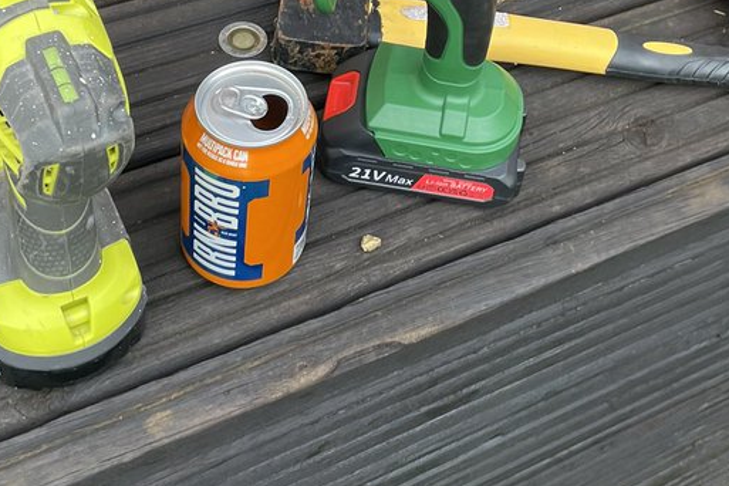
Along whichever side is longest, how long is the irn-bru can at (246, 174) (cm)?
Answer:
11.1
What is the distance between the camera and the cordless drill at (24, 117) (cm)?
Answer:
78.4
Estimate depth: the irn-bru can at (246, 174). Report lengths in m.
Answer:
0.880
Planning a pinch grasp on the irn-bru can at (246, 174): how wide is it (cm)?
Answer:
6.2
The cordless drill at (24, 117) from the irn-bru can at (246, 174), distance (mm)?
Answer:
133
